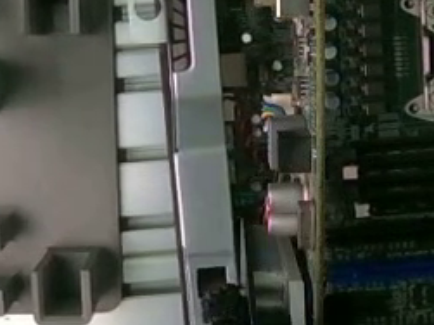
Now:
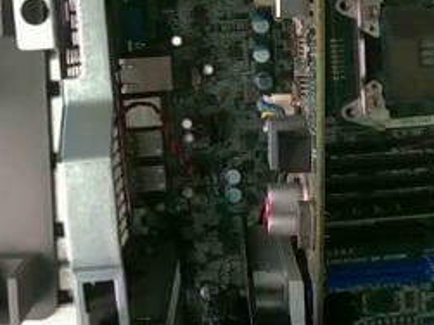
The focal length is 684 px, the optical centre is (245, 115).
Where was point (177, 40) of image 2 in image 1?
[247, 37]
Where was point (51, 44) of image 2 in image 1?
[163, 38]
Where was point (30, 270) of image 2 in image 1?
[98, 263]
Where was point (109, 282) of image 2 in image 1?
[222, 268]
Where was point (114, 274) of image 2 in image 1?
[227, 260]
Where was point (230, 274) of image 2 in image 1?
hidden
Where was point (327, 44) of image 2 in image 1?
[391, 41]
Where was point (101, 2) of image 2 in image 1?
out of view
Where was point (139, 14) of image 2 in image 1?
hidden
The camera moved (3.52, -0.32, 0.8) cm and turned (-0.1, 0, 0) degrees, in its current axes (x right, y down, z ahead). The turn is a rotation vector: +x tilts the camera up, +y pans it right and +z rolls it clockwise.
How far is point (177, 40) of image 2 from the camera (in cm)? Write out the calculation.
Same point in image 1: (247, 37)
Lens distortion: small
Corrected for the turn = (247, 37) rotated by (0.1, 0, 0) degrees = (247, 36)
Parallax in x = 247 - 177 = 70 px
Pixels from centre = 247 - 245 = 2 px
Depth = (focal length · move right - pixels from centre · move ahead) / parallax = (684 · 3.52 - 2 · 0.8) / 70 = (2407.68 - 1.6) / 70 = 2406.08 / 70 = 34.4 cm
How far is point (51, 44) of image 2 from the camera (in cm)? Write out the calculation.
Same point in image 1: (163, 38)
Lens distortion: small
Corrected for the turn = (163, 38) rotated by (0.1, 0, 0) degrees = (163, 37)
Parallax in x = 163 - 51 = 112 px
Pixels from centre = 163 - 245 = -82 px
Depth = (focal length · move right - pixels from centre · move ahead) / parallax = (684 · 3.52 - (-82) · 0.8) / 112 = (2407.68 - (-65.6)) / 112 = 2473.28 / 112 = 22.1 cm
